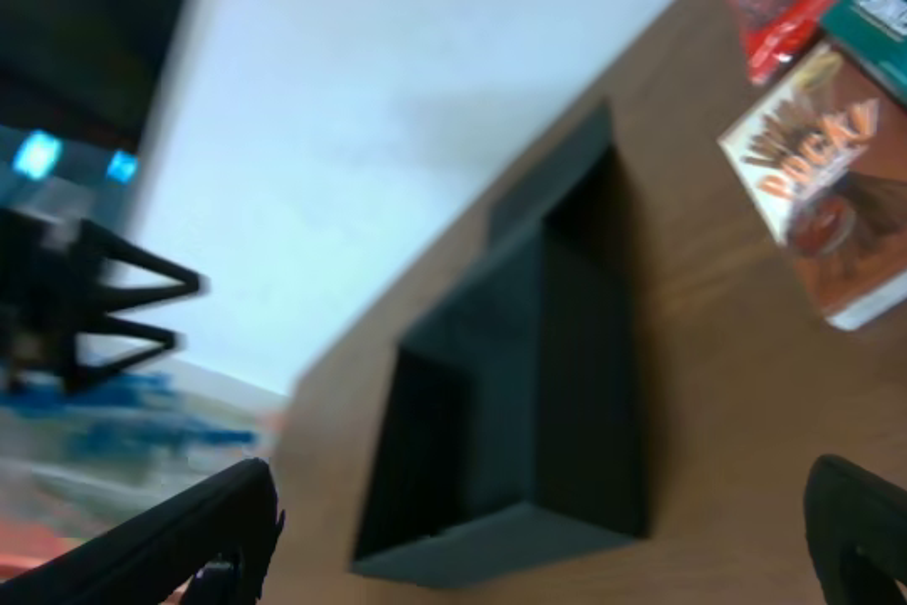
gripper lateral delta to the container at <555, 387>: Right 1 centimetre.
remaining stroke from fingertips to the container at <555, 387>: 17 centimetres.
